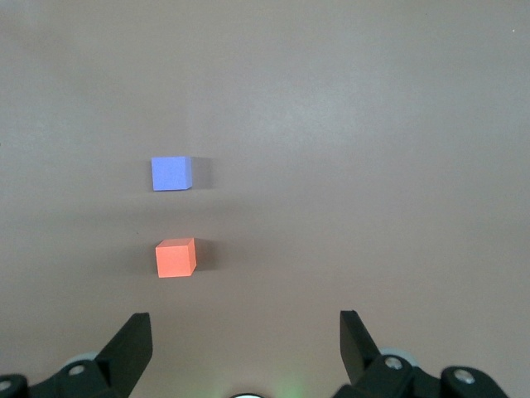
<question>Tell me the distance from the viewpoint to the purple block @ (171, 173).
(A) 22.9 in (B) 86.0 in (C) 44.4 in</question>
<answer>(A) 22.9 in</answer>
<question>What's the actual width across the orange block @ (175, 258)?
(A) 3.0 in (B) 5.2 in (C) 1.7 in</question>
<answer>(A) 3.0 in</answer>
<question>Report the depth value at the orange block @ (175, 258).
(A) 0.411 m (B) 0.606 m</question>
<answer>(B) 0.606 m</answer>
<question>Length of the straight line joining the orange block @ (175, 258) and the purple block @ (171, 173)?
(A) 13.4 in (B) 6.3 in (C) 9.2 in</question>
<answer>(B) 6.3 in</answer>
